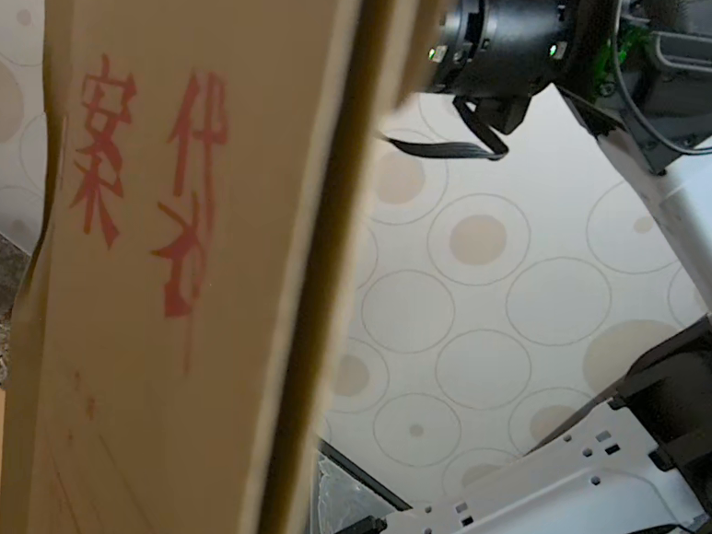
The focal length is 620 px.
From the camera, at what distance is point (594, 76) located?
312mm

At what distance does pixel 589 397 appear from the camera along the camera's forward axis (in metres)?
0.848

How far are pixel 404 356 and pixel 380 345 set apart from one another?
31 mm

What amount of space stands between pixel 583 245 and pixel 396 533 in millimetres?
388

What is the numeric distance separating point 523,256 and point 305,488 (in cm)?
72.9

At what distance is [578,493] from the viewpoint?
0.479 meters

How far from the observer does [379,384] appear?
2.728 feet

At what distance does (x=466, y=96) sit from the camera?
1.041ft

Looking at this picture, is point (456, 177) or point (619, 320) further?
point (619, 320)

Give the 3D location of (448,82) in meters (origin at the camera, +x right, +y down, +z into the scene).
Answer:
(0.038, -0.079, 0.301)

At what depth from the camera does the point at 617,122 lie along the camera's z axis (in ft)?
1.049

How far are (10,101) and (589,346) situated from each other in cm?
72.9

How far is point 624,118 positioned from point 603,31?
3.6 cm

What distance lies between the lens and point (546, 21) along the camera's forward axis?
0.994 ft

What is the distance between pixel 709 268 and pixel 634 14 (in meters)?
0.148

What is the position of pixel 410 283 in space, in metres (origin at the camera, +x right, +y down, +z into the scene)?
(0.053, 0.016, 0.780)

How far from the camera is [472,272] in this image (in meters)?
0.780

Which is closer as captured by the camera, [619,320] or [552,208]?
[552,208]

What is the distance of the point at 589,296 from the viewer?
0.799 m

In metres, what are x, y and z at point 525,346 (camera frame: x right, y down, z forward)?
(0.180, 0.084, 0.819)
